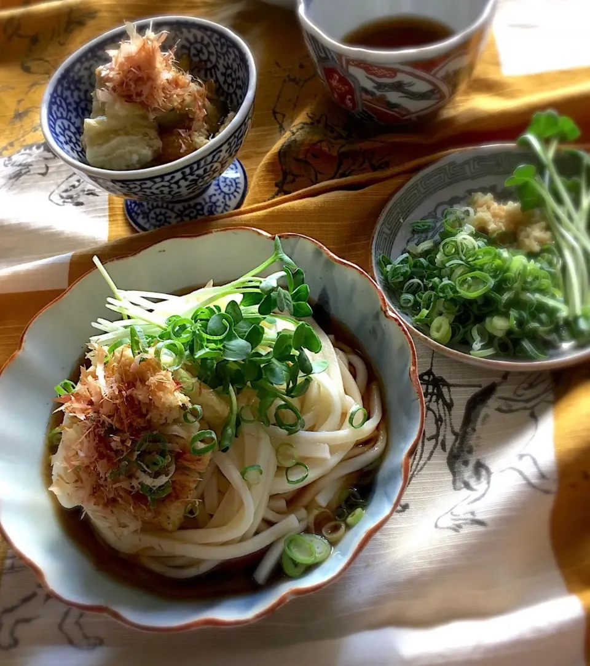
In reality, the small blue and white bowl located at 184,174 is 111 millimetres wide.
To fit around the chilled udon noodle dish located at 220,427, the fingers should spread 145 millimetres.
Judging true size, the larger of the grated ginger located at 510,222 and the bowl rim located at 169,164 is the bowl rim.
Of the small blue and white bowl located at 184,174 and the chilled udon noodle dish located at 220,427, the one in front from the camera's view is the chilled udon noodle dish.
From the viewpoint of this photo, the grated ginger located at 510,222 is 502 millimetres away.
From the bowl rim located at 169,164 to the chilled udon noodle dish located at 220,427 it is 142 millimetres.
